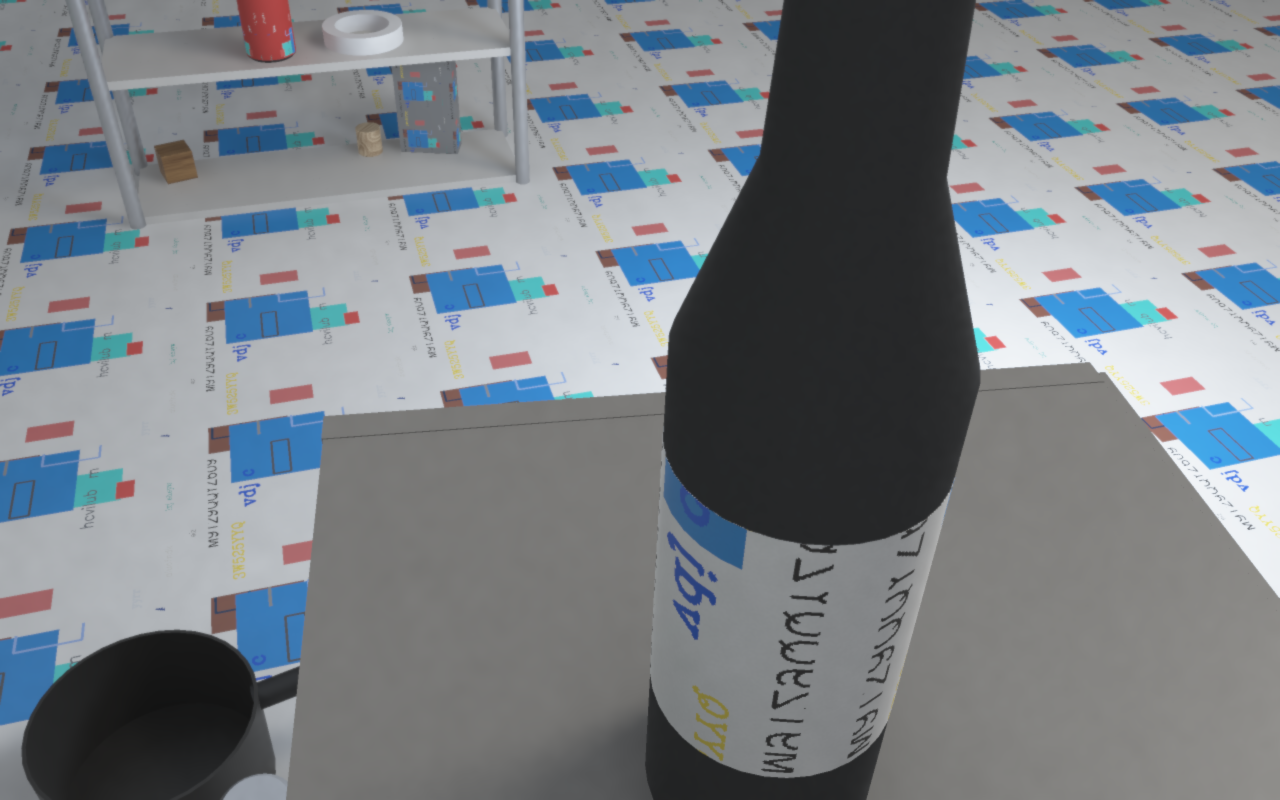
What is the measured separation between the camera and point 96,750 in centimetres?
94.6

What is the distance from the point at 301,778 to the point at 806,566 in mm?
162

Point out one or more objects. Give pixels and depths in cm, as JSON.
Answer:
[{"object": "pot", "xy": [153, 722], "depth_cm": 96.9}]

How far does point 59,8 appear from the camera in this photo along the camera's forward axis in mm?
2262

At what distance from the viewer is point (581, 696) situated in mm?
321

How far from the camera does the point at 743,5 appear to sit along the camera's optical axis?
93.99 inches

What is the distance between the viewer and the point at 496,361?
1.390 metres

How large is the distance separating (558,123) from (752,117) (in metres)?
0.335

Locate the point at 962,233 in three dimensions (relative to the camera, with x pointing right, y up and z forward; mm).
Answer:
(474, 245, 1667)

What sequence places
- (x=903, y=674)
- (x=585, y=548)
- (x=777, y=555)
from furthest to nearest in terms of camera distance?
(x=585, y=548) > (x=903, y=674) > (x=777, y=555)

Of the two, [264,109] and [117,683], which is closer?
[117,683]

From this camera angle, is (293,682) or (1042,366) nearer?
(1042,366)

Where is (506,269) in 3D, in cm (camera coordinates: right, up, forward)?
(-18.3, 17.9, 155.4)

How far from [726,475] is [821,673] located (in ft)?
0.178

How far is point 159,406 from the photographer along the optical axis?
4.279 ft

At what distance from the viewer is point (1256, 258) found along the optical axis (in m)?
1.635

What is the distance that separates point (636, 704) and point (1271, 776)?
0.173m

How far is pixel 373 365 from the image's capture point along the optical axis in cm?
137.7
